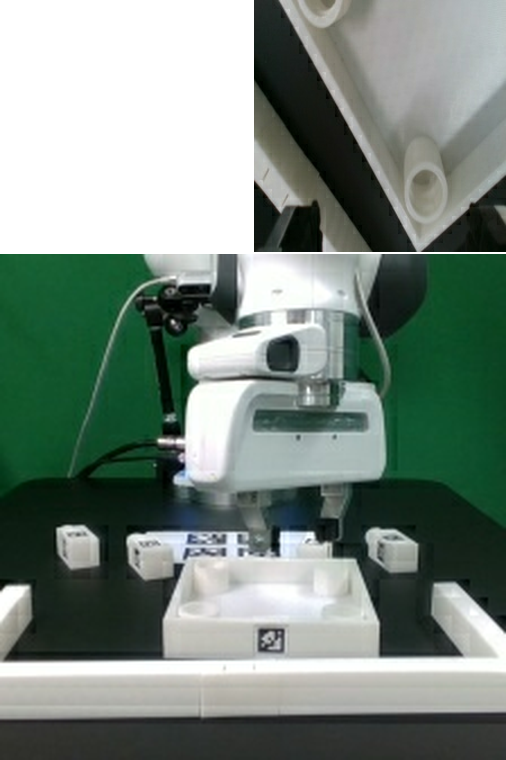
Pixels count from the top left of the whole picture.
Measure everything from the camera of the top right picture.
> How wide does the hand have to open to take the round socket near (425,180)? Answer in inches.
~1.2 inches.
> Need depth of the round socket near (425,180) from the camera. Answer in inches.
~6.5 inches.
